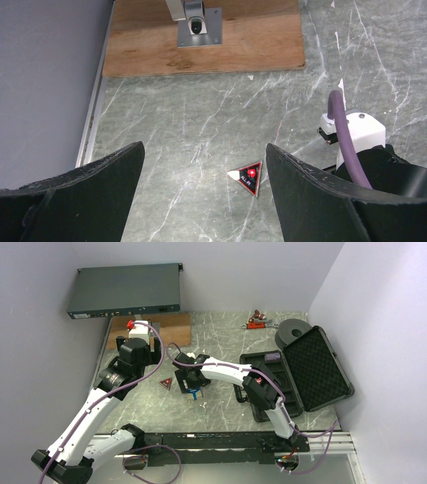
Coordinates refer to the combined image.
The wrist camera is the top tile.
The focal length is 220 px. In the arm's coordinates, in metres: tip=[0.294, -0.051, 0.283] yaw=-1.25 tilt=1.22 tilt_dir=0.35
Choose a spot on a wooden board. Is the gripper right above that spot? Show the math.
Wooden board: at (201, 50)
Spot straight below the gripper: (222, 178)
Offset right in the image ≈ -0.043 m
Offset up in the image ≈ 0.269 m
Image right, in the arm's axes = (cos(yaw), sin(yaw)) = (cos(-1.25), sin(-1.25)) = (0.315, -0.949)
Image up, in the arm's axes = (-sin(yaw), cos(yaw)) = (0.949, 0.315)
Move = offset right × image right + offset up × image up = -0.043 × (0.315, -0.949) + 0.269 × (0.949, 0.315) = (0.242, 0.126) m
New position = tip + move = (0.294, -0.051) + (0.242, 0.126) = (0.536, 0.075) m
Distance to move = √(0.242² + 0.126²) = 0.273 m
Lined up (within 0.02 m)? 0.273 ≥ 0.02, so no
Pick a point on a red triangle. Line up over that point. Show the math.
Red triangle: at (248, 177)
Spot straight below the gripper: (222, 178)
Offset right in the image ≈ 0.047 m
Offset up in the image ≈ 0.001 m
Image right, in the arm's axes = (cos(yaw), sin(yaw)) = (cos(-1.25), sin(-1.25)) = (0.315, -0.949)
Image up, in the arm's axes = (-sin(yaw), cos(yaw)) = (0.949, 0.315)
Move = offset right × image right + offset up × image up = 0.047 × (0.315, -0.949) + 0.001 × (0.949, 0.315) = (0.016, -0.044) m
New position = tip + move = (0.294, -0.051) + (0.016, -0.044) = (0.310, -0.095) m
Distance to move = √(0.016² + (-0.044)²) = 0.047 m
Already lined up (within 0.02 m)? 0.047 ≥ 0.02, so no
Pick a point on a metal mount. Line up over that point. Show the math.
Metal mount: at (197, 25)
Spot straight below the gripper: (222, 178)
Offset right in the image ≈ -0.046 m
Offset up in the image ≈ 0.296 m
Image right, in the arm's axes = (cos(yaw), sin(yaw)) = (cos(-1.25), sin(-1.25)) = (0.315, -0.949)
Image up, in the arm's axes = (-sin(yaw), cos(yaw)) = (0.949, 0.315)
Move = offset right × image right + offset up × image up = -0.046 × (0.315, -0.949) + 0.296 × (0.949, 0.315) = (0.266, 0.137) m
New position = tip + move = (0.294, -0.051) + (0.266, 0.137) = (0.560, 0.086) m
Distance to move = √(0.266² + 0.137²) = 0.299 m
Already lined up (within 0.02 m)? 0.299 ≥ 0.02, so no
